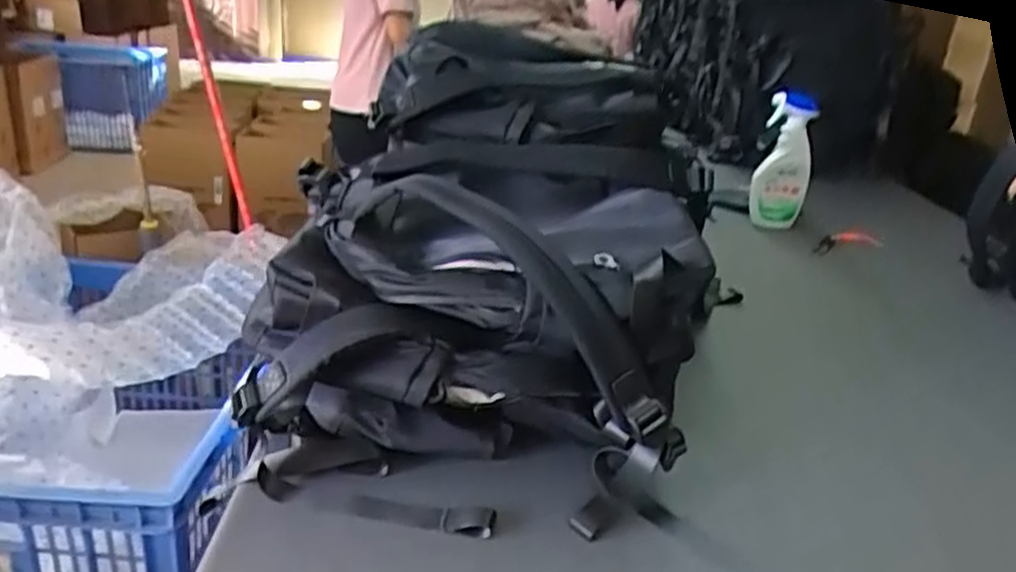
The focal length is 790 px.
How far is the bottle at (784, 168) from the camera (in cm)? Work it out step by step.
Opposite edges: (804, 94), (767, 229)
Actual size ≈ 25.1 cm
Size in pixels = √((804 − 767)² + (229 − 94)²) = 140 px
Distance = focal length × actual size ÷ size in pixels = 790 × 25.1 ÷ 140 = 141.6 cm
